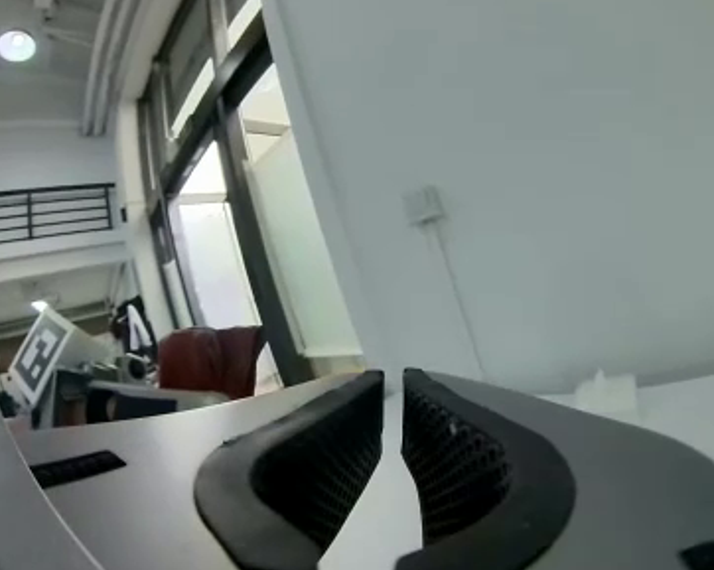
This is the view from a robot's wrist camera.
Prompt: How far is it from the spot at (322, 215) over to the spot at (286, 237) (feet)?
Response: 2.7 ft

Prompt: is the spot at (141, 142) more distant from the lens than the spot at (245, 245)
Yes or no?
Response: yes

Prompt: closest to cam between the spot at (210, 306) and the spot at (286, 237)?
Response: the spot at (286, 237)

